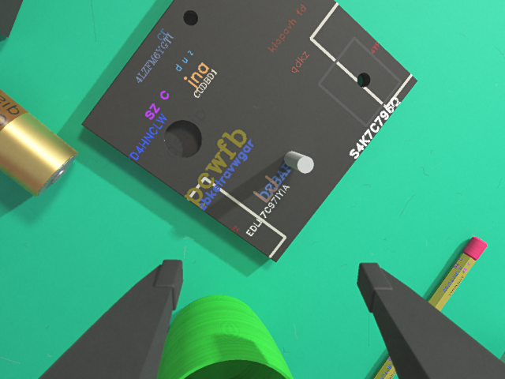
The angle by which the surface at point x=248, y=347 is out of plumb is 0°.
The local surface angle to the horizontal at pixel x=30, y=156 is 12°.
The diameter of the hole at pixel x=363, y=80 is 0.7 centimetres.
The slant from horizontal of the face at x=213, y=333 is 88°.
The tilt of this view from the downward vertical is 15°.
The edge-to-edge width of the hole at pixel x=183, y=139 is 1.8 centimetres.
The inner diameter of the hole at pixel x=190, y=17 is 0.7 centimetres.
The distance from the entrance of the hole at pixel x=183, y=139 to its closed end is 0.5 centimetres.
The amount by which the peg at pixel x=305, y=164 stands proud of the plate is 2.3 centimetres.
